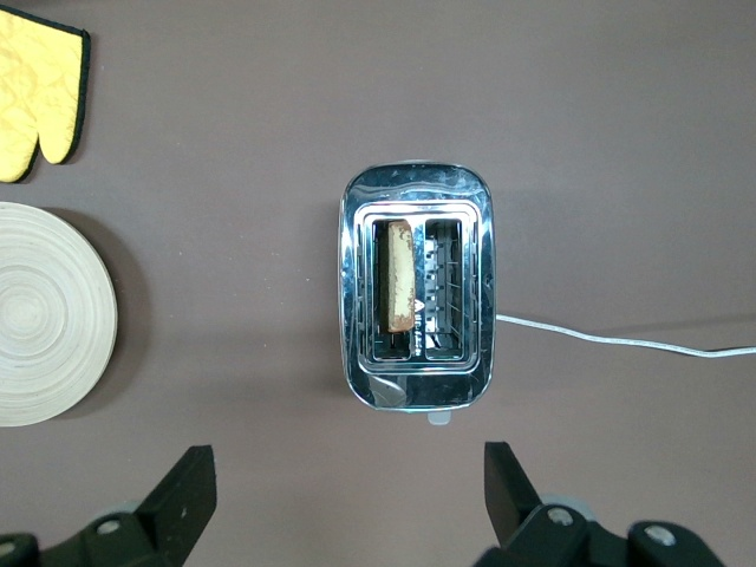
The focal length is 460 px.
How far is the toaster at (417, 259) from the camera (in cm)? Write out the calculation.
Physical size ≈ 24.4 cm
Edge pixels: (417, 162), (417, 411)
Size in the image = 411 − 162 = 249 px
Distance = focal length × physical size / size in the image = 460 × 24.4 / 249 = 45.1 cm
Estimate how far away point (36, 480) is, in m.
0.656
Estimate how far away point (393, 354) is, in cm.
45.3
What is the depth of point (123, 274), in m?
0.635
